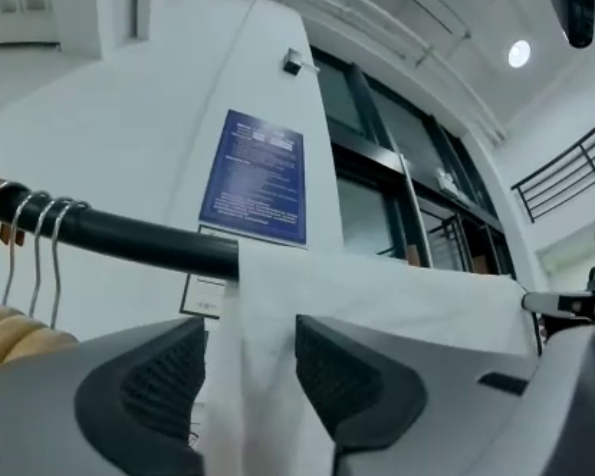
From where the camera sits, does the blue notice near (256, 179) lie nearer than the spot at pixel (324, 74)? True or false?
true
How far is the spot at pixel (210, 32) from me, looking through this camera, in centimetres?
Roughly 84.3 cm from the viewpoint.
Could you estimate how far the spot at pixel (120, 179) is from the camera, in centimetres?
41.7 cm from the camera.
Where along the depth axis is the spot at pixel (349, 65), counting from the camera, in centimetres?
About 240.8 cm.
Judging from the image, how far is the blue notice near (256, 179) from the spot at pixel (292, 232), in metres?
Straight line: 0.187 m.
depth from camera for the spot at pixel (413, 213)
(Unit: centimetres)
Around 151.8 cm.
